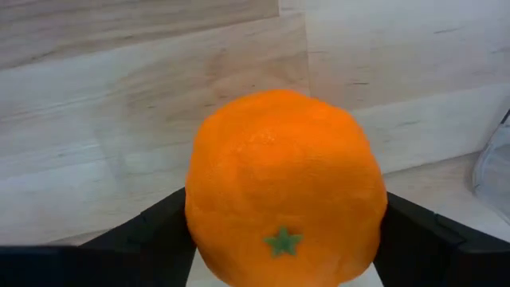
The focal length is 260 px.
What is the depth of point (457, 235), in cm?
6.3
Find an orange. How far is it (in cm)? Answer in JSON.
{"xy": [287, 191], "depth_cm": 7.2}
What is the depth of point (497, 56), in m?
0.112
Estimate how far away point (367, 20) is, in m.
0.101
